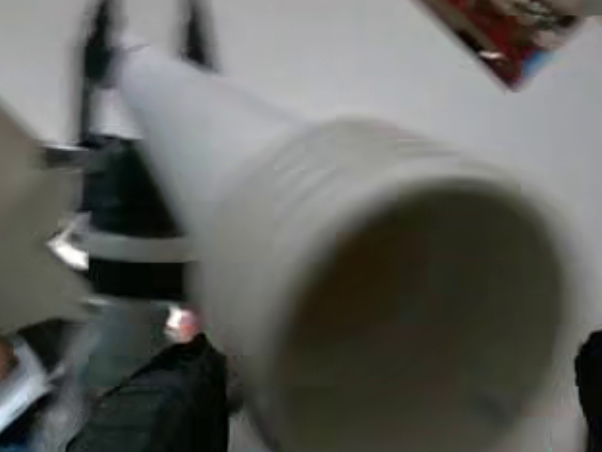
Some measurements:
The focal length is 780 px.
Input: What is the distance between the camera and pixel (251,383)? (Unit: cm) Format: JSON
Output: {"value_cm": 9}
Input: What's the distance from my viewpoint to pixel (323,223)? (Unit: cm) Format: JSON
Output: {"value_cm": 9}
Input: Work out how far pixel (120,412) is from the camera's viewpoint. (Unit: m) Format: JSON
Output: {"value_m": 0.08}
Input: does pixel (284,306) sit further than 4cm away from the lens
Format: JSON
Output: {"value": true}
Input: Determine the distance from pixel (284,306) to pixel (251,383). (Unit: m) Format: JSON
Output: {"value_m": 0.01}
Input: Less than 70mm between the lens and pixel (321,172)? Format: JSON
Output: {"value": false}
